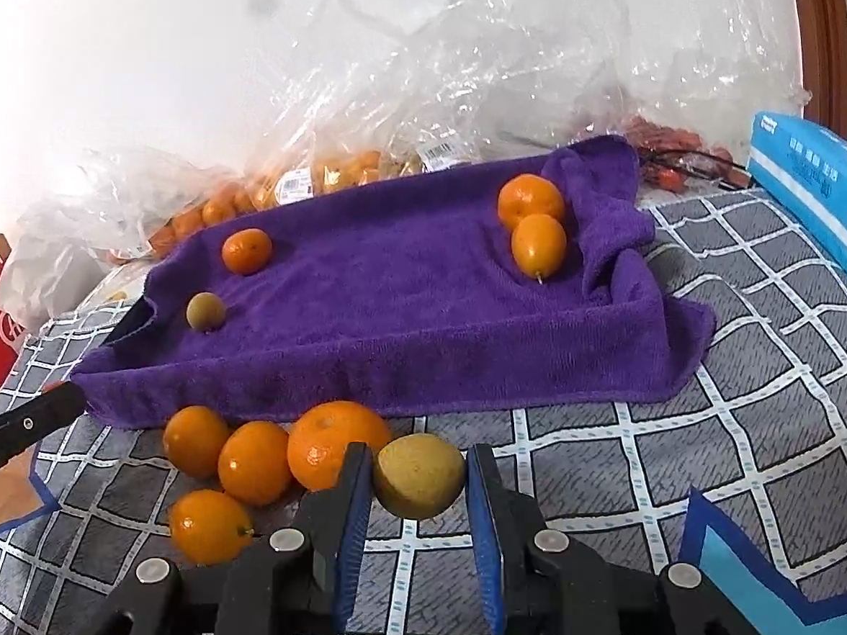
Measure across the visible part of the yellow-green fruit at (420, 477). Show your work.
Actual size ≈ 2.3 cm
Opposite edges: (415, 433), (425, 519)
Size in pixels = √((425 − 415)² + (519 − 433)²) = 87 px
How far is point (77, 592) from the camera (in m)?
0.136
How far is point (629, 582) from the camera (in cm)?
6.4
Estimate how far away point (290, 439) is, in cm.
16.3
